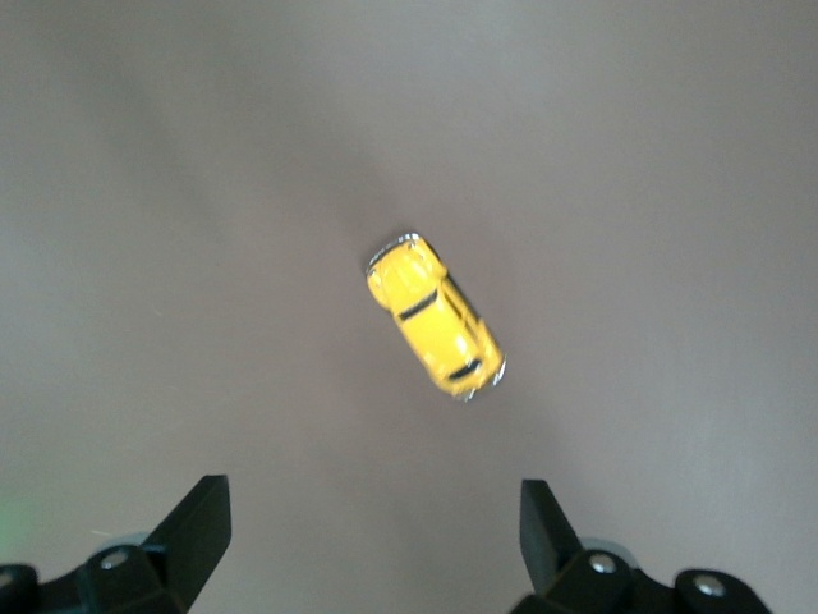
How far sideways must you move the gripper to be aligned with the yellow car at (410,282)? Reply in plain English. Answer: Probably 11 millimetres to the right.
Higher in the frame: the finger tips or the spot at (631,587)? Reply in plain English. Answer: In the frame, the finger tips appear higher than the spot at (631,587).
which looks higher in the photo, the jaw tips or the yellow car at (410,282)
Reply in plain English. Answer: In the photo, the yellow car at (410,282) appears higher than the jaw tips.
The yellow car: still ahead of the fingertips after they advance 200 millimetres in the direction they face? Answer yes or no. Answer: no
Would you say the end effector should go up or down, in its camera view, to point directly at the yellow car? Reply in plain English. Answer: Go up to aim at the yellow car.
